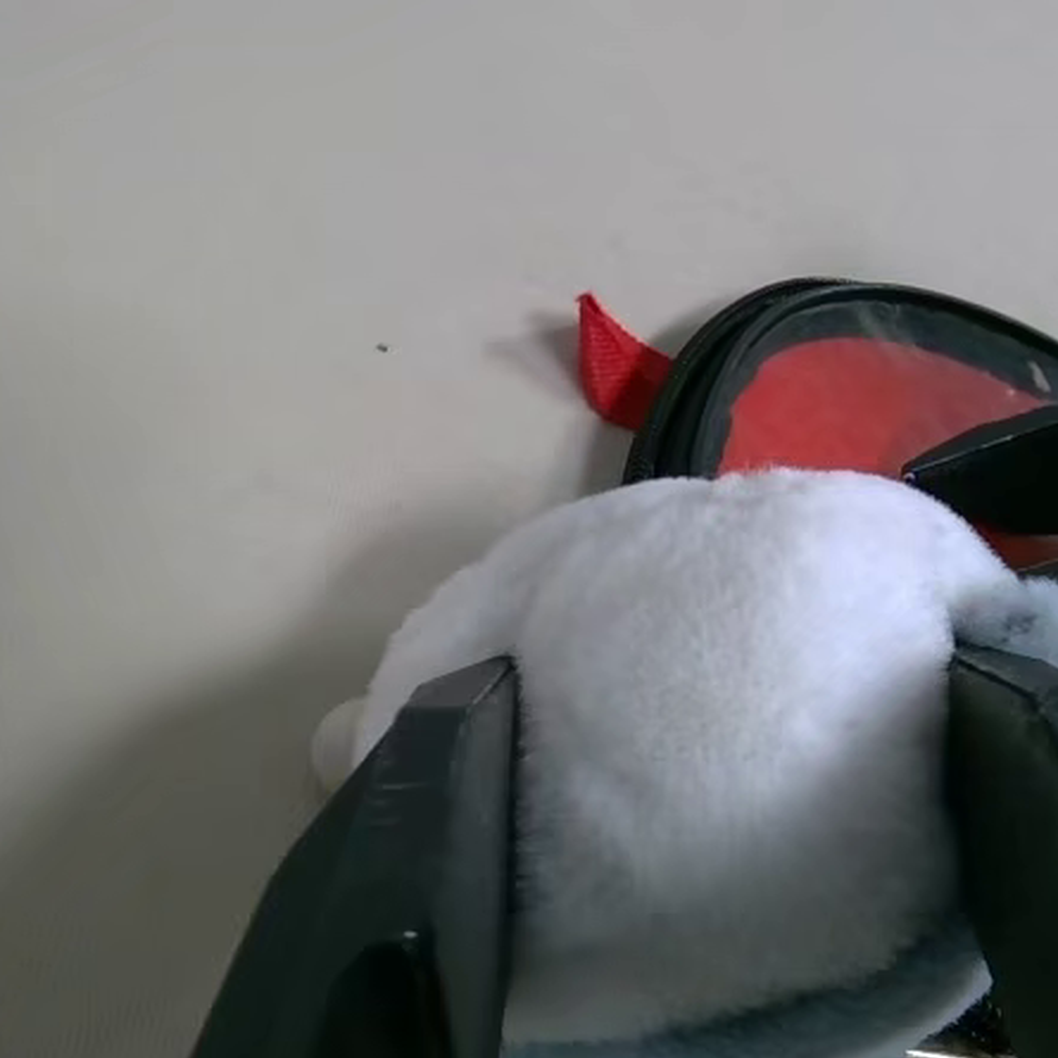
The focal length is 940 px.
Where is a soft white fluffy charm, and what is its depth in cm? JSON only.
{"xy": [738, 921], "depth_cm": 8.0}
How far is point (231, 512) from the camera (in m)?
0.14
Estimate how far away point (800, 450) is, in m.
0.18
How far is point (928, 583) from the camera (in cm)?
9.2
